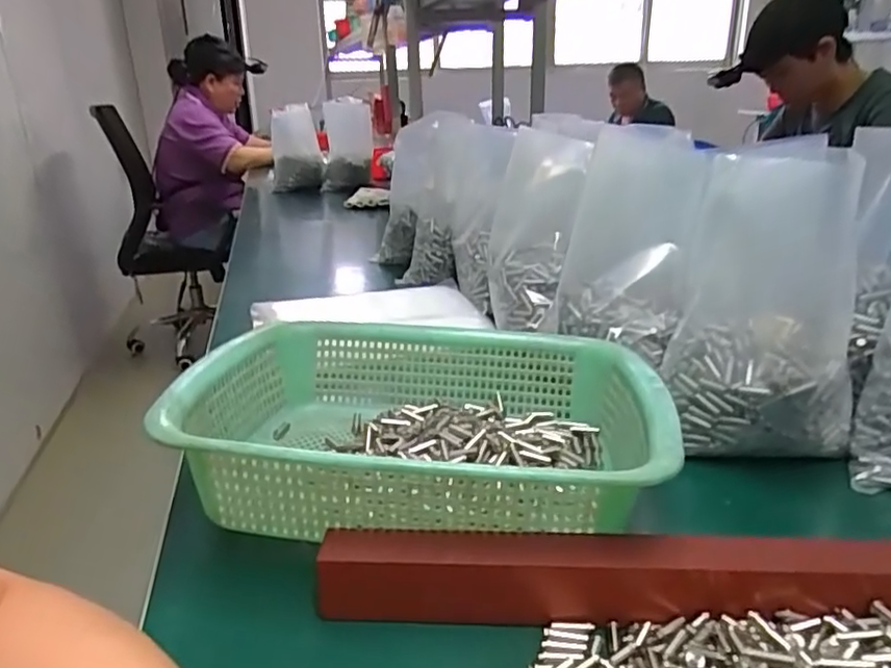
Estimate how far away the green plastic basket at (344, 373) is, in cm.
43.2
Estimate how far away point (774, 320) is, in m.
0.417
